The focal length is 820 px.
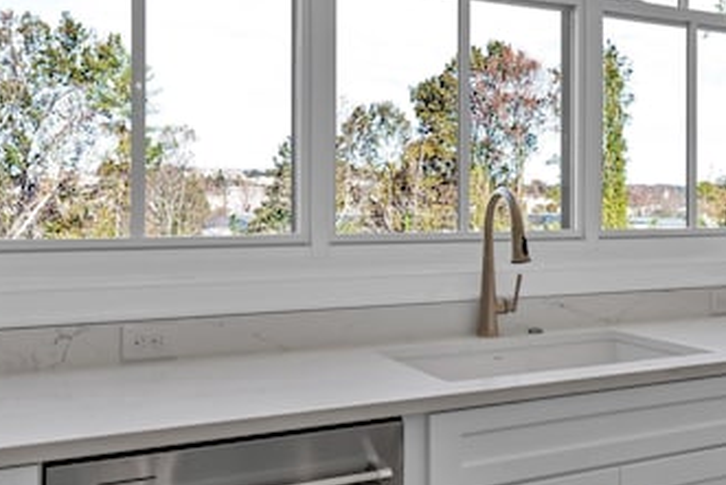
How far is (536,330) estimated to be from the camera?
7.42ft

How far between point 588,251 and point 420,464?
3.70 ft

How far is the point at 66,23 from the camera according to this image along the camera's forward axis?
6.45 feet

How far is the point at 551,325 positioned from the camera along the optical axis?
228cm

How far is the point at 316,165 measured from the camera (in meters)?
2.13

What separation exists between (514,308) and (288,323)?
1.96 feet

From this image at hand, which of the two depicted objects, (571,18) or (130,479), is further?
(571,18)

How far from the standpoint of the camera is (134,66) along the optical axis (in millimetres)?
2004

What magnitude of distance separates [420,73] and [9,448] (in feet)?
4.74

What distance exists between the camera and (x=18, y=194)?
6.37 feet

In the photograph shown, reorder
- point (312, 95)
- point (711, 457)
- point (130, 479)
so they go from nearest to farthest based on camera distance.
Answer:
point (130, 479) < point (711, 457) < point (312, 95)

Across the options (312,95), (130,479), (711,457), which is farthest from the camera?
(312,95)

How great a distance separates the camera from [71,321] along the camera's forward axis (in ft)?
6.11

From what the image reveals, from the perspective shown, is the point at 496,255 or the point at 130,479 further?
the point at 496,255

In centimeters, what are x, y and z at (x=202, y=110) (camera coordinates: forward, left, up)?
(208, 39, 33)

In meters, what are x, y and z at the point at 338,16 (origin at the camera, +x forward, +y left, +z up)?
(2.19, 0.06, 0.61)

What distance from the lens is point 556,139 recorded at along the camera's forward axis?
8.06 ft

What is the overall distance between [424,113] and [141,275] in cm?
87

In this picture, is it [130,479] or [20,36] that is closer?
[130,479]

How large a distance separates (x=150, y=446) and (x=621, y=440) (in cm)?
95

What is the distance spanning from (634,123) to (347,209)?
40.2 inches

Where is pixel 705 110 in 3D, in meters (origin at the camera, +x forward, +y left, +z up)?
(2.66, -1.17, 0.45)

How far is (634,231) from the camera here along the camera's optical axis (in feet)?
8.29
